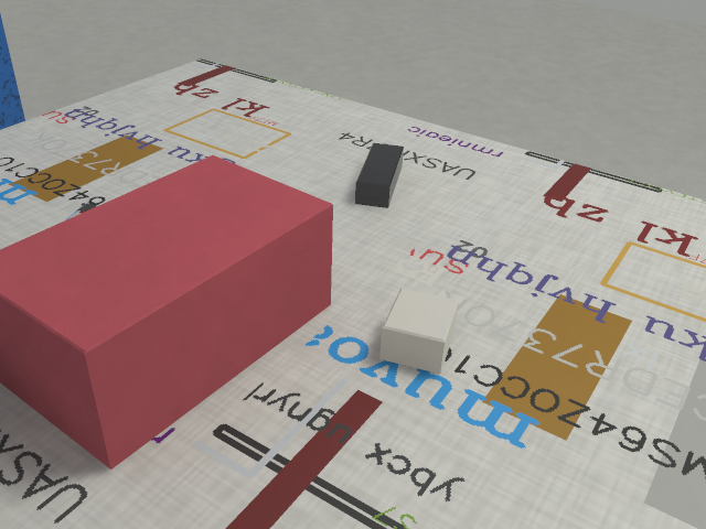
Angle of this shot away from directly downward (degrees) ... 56
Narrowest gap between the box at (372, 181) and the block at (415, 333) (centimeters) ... 11.8
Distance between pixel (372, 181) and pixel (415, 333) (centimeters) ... 16.1
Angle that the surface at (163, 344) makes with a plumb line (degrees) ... 0
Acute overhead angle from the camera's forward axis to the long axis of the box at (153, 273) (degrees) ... 36
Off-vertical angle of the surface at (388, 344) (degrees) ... 0
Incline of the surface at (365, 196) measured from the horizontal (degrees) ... 90
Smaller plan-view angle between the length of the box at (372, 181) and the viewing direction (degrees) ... 10
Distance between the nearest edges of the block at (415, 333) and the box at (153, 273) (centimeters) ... 3.7
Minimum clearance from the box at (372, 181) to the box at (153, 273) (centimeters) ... 9.8
